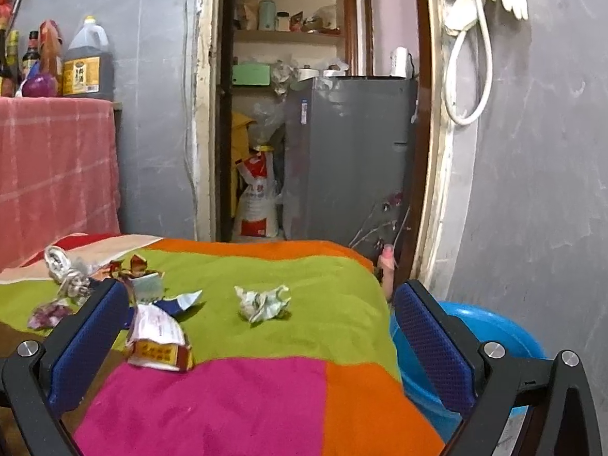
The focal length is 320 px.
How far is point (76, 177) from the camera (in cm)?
56.0
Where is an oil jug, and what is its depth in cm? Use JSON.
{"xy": [87, 61], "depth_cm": 68.1}
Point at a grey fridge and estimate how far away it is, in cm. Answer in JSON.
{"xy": [352, 160], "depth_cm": 121.9}
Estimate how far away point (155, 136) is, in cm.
81.4
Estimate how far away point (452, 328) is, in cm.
7.2
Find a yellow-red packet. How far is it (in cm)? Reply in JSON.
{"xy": [159, 348], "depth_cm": 22.1}
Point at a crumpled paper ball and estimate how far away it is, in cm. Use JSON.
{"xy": [264, 302], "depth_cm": 29.1}
